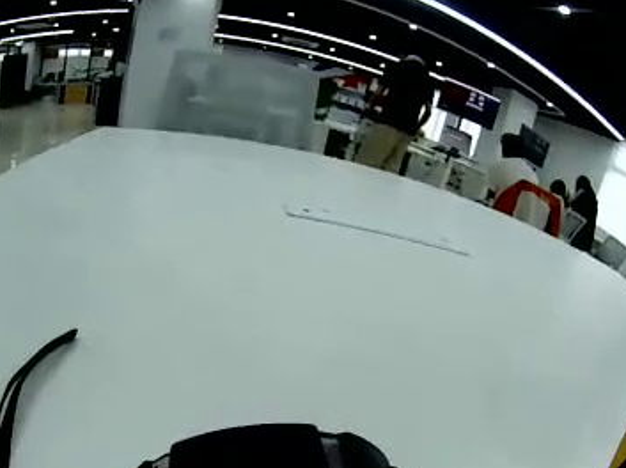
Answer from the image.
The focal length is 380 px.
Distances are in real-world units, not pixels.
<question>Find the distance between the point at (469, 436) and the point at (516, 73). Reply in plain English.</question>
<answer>I get 6672 millimetres.</answer>
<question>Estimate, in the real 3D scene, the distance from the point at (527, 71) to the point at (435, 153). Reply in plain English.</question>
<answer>That's roughly 3033 millimetres.</answer>
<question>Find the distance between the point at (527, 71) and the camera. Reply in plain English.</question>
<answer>The depth is 5097 millimetres.</answer>
